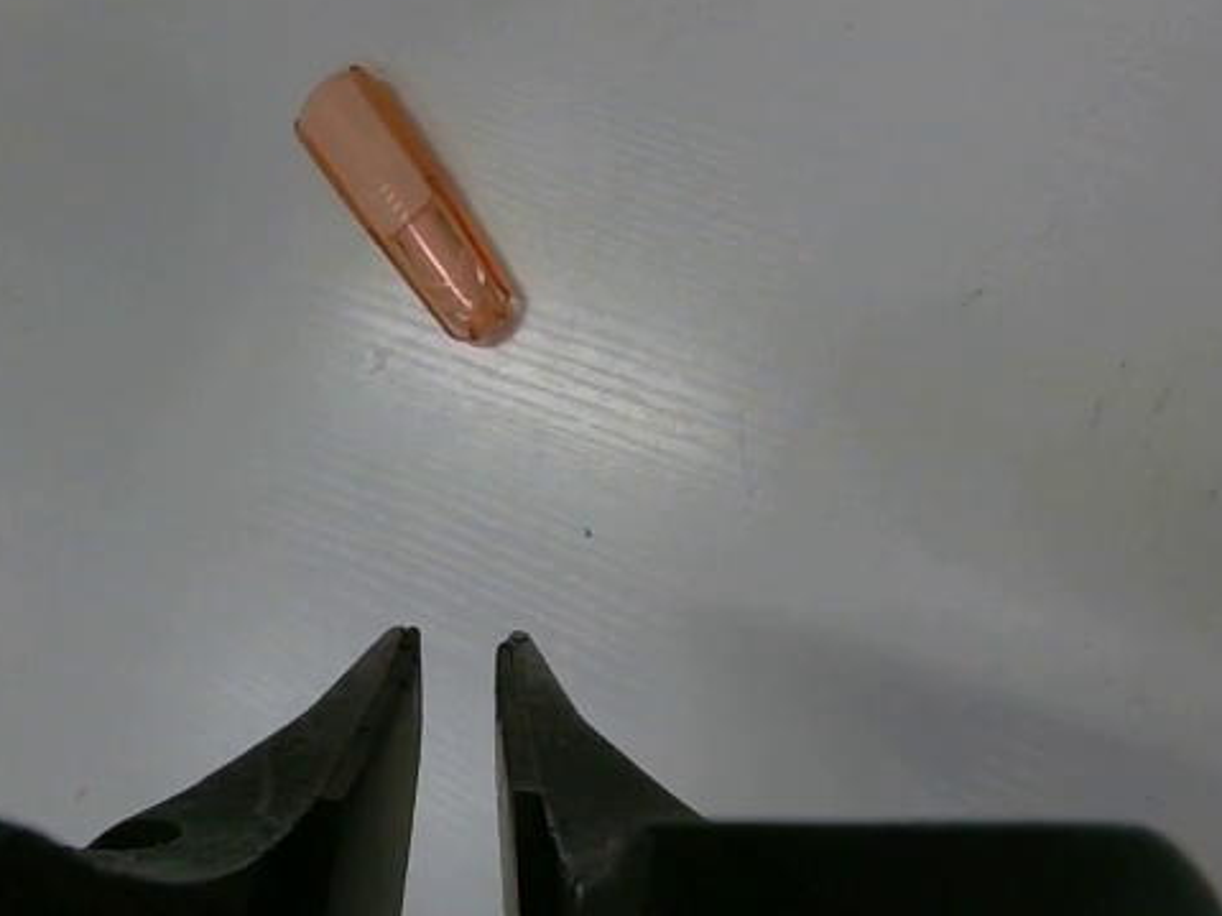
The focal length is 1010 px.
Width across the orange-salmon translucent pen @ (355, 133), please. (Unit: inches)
A gripper closing on the orange-salmon translucent pen @ (355, 133) needs an opening of about 1.0 in.
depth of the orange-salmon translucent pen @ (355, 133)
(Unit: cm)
The range from the camera to the orange-salmon translucent pen @ (355, 133) is 27.1 cm.
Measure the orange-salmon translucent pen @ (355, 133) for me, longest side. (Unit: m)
From one end to the other, the orange-salmon translucent pen @ (355, 133) is roughly 0.086 m.
